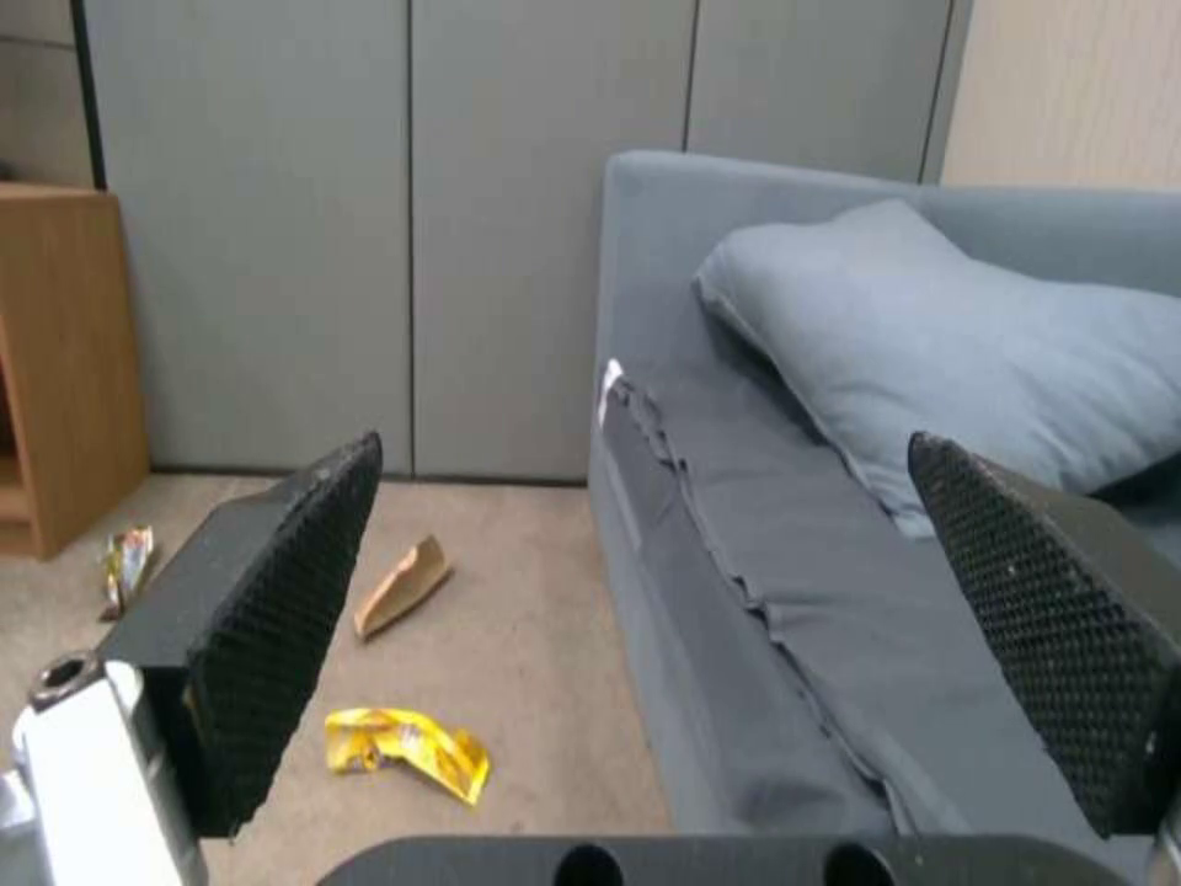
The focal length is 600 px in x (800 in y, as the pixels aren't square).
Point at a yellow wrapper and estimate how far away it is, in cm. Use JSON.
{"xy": [367, 740], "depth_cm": 69.4}
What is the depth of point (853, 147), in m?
1.287
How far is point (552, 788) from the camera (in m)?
0.698
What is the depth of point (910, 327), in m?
0.687
